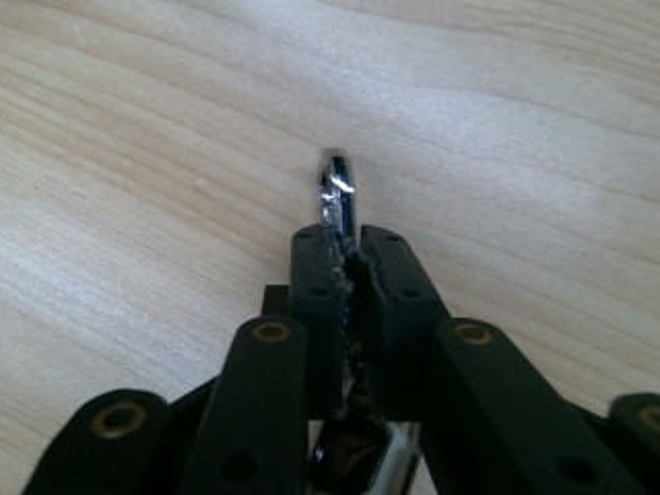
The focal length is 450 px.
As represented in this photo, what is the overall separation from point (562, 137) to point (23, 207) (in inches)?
5.58

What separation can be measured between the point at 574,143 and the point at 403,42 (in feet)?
0.172

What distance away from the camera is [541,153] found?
4.74 inches

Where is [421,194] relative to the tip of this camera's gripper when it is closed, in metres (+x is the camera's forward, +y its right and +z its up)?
(0.005, 0.021, 0.022)

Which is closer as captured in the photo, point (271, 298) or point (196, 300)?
point (271, 298)

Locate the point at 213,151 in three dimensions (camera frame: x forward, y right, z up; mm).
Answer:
(114, -30, 25)

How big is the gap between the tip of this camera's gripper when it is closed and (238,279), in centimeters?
2.7

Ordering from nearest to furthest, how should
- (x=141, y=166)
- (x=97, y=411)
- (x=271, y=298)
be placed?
(x=97, y=411) → (x=271, y=298) → (x=141, y=166)

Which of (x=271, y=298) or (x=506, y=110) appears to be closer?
(x=271, y=298)

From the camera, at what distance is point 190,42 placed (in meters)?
0.113

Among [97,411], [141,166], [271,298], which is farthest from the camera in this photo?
[141,166]

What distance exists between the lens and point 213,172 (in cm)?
11.4

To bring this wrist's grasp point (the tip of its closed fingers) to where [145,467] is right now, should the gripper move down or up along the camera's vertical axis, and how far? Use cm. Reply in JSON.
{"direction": "down", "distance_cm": 1.7}

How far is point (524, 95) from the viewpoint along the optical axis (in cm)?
12.0

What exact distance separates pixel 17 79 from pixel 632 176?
0.163 m

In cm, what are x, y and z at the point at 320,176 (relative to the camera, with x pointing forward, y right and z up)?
(11.4, -0.3, 1.8)

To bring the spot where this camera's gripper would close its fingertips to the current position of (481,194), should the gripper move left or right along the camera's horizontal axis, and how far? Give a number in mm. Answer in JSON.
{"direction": "right", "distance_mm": 37}

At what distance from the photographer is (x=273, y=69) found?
11.5cm

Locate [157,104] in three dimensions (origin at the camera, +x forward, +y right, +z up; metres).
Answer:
(0.113, -0.044, 0.037)

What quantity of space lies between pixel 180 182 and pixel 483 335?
8.1cm

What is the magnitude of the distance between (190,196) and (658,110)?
0.126 metres

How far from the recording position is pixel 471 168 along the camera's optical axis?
0.119 m

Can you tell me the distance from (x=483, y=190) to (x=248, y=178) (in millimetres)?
61

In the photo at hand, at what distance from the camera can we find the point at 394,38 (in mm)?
117

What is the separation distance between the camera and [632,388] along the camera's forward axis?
0.122 m

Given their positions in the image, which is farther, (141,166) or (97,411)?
(141,166)

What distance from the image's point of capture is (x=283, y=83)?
0.115m
